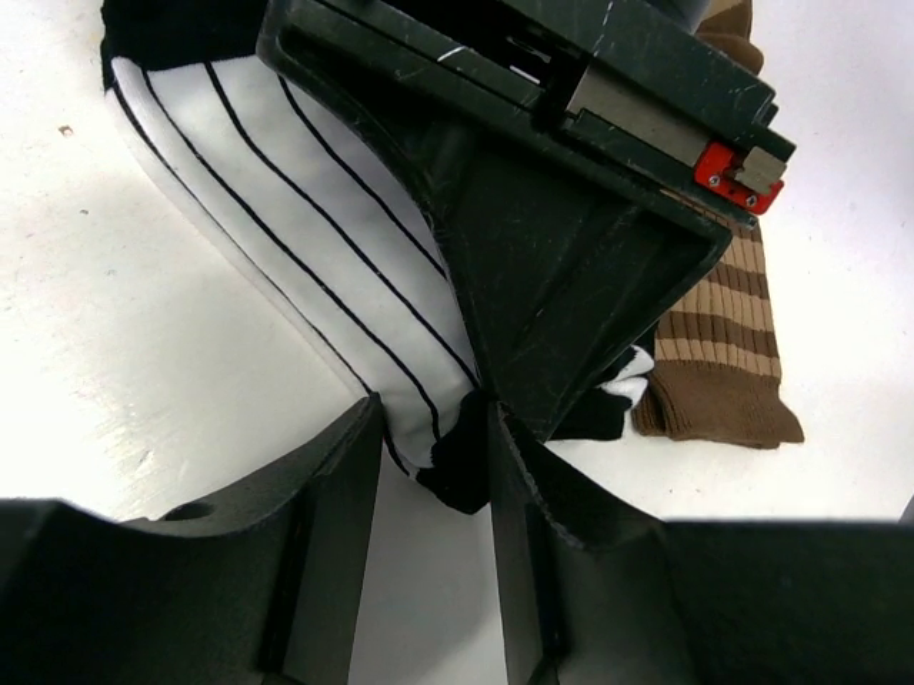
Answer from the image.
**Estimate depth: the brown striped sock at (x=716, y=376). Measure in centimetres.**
20.8

